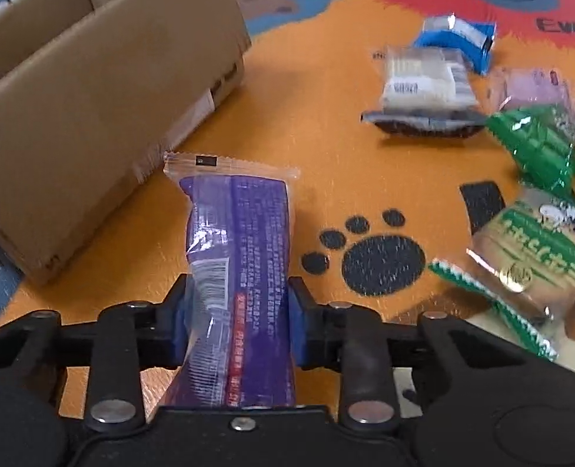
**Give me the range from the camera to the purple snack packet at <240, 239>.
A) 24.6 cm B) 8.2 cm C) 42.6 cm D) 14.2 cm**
D

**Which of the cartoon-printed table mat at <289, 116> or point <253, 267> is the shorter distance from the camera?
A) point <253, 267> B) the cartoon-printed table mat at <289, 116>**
A

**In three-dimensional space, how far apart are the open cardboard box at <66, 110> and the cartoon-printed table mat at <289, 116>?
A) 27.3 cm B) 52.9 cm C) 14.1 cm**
C

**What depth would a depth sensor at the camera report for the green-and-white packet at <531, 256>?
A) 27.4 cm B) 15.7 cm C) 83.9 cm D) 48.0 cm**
B

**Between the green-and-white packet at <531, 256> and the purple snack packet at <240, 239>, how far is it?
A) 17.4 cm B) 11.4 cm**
B

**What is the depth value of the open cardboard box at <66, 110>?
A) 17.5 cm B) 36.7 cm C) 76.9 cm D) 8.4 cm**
A

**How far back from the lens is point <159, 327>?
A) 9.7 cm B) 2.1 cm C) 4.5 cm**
A

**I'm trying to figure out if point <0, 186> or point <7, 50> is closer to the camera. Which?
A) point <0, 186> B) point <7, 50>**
A

